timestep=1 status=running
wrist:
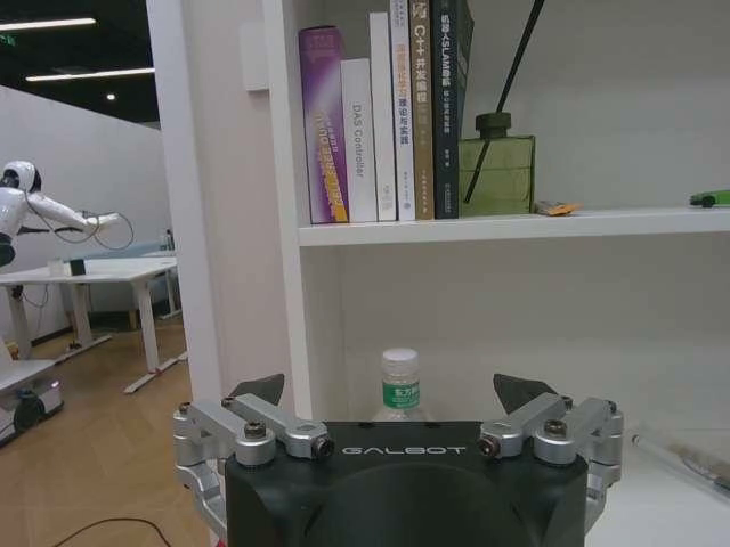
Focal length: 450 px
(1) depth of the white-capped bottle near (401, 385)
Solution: 480 mm
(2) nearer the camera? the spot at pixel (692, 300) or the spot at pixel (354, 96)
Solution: the spot at pixel (354, 96)
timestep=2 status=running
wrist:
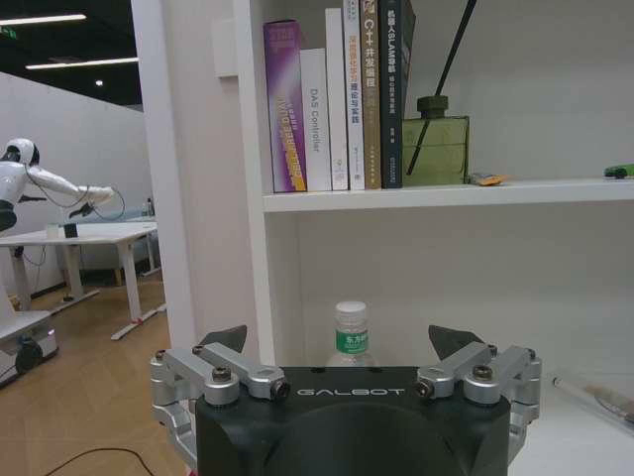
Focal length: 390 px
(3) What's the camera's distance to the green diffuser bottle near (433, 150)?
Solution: 523 mm
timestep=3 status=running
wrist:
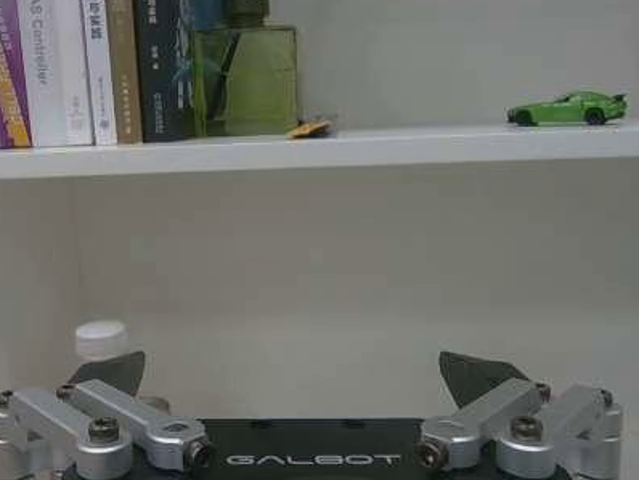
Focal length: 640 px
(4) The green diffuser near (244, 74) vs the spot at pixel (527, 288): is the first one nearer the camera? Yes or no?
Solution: yes
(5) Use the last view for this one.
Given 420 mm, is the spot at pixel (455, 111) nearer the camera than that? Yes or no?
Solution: no
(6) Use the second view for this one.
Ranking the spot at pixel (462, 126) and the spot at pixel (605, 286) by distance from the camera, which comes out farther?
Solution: the spot at pixel (605, 286)
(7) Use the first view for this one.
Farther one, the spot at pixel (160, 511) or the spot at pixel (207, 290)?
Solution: the spot at pixel (160, 511)
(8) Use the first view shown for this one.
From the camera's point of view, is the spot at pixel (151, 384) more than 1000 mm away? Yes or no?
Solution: yes
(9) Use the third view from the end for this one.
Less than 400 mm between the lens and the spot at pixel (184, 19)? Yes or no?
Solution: no
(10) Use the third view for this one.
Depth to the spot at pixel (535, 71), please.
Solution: 645 mm
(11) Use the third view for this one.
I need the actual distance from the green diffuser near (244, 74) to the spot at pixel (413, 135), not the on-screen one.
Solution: 166 mm
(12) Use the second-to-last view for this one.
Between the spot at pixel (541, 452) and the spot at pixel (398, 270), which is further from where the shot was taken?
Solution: the spot at pixel (398, 270)
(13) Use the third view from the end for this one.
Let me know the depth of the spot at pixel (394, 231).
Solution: 433 mm
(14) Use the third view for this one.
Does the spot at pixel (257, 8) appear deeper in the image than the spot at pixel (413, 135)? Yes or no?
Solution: yes
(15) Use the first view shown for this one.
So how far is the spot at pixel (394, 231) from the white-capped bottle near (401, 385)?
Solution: 167 mm
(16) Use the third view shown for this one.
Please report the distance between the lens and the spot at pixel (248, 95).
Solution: 527 mm
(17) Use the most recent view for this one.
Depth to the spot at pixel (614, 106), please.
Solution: 472 mm
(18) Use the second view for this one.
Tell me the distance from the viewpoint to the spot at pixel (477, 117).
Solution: 628 mm
